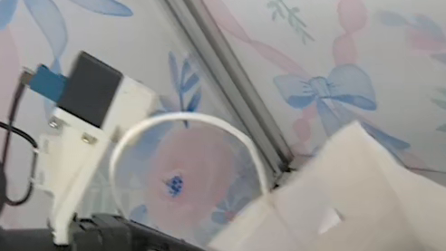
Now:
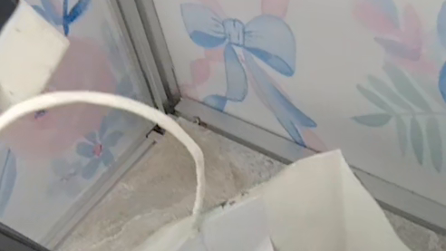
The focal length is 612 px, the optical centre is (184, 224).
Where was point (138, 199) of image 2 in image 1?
hidden
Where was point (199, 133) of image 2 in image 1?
hidden
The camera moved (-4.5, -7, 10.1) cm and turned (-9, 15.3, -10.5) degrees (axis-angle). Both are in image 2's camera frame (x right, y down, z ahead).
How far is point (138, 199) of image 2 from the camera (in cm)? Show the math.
Match in image 1: hidden, so can't triangulate
Estimated depth ≈ 63.6 cm
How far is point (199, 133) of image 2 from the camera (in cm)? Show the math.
Match in image 1: hidden, so can't triangulate
Estimated depth ≈ 67.2 cm
